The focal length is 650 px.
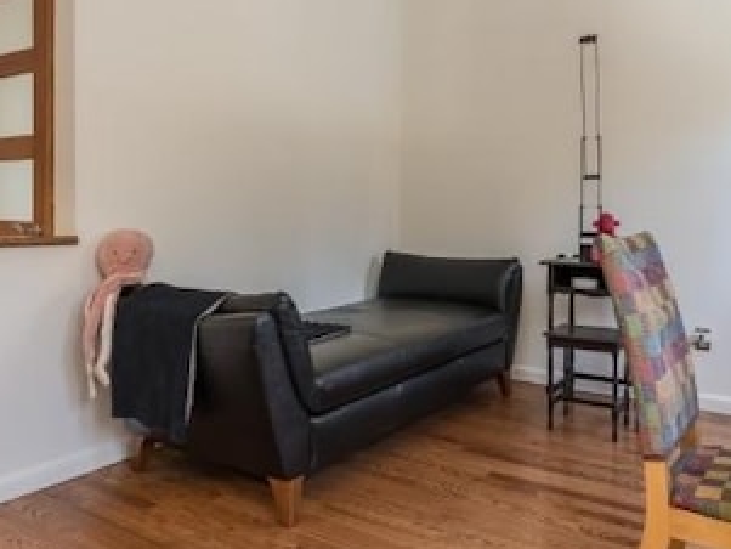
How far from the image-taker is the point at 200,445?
8.41 ft

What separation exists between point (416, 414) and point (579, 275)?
120 cm

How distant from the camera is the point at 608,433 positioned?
3037mm

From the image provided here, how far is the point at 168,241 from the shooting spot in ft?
10.0

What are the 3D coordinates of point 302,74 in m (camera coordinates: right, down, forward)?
(-0.33, -1.13, 3.67)

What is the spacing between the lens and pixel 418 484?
8.42 feet

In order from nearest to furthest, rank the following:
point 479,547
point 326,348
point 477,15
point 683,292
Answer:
1. point 479,547
2. point 326,348
3. point 683,292
4. point 477,15

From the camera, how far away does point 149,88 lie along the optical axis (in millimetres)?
2913

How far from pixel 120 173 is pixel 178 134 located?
342 mm

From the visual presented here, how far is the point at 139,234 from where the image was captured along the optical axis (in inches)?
110

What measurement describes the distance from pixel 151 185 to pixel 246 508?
4.66ft

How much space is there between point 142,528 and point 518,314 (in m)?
2.29

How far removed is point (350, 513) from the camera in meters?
2.36

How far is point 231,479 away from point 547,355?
176cm

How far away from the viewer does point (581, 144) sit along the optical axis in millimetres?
3564

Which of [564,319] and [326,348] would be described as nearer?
[326,348]

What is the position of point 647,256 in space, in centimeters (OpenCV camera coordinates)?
(73, -5, 160)

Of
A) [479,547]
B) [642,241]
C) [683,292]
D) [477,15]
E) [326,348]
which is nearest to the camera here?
[642,241]

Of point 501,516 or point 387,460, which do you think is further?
point 387,460

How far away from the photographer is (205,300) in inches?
95.2

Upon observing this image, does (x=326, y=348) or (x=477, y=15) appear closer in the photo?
(x=326, y=348)

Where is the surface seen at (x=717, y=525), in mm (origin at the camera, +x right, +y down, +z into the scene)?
(752, 532, 1327)

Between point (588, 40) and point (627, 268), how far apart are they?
250cm
